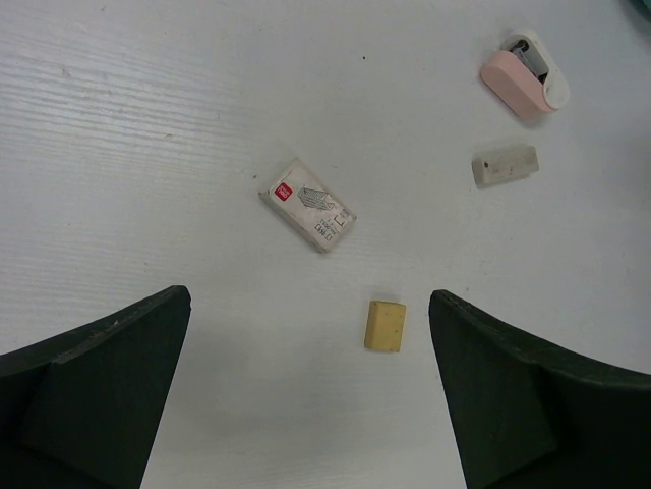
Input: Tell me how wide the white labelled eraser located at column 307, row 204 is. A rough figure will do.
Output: About 3 cm.
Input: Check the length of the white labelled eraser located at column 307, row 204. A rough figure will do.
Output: About 5 cm.
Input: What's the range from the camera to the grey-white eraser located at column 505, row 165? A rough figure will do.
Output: About 30 cm.
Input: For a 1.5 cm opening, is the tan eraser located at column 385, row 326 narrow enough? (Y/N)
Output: N.
